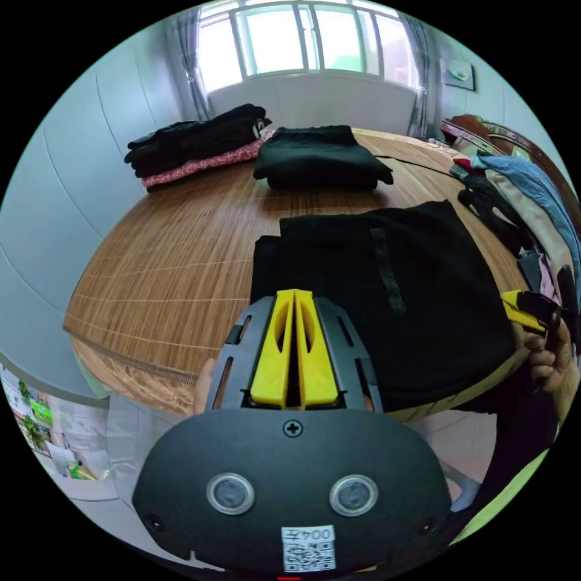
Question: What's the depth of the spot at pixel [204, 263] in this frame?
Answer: 38 centimetres

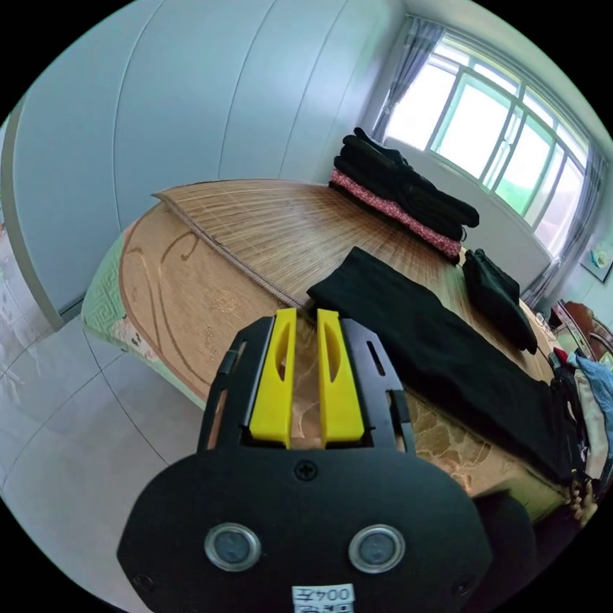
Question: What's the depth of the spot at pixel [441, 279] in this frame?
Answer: 67 centimetres

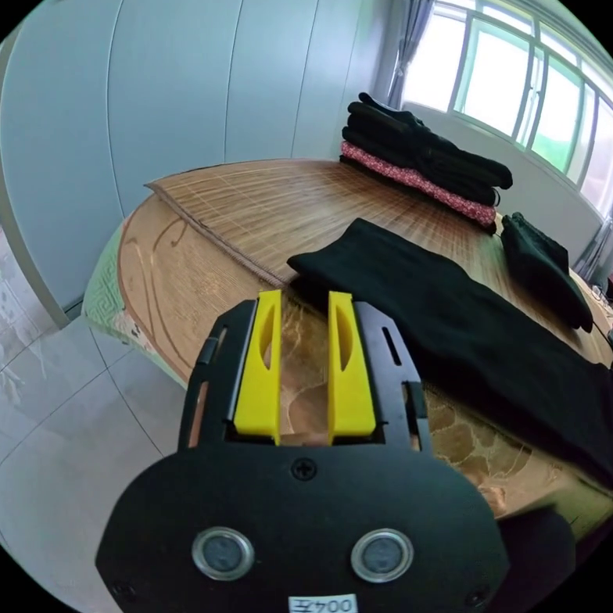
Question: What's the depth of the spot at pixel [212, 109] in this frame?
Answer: 108 centimetres

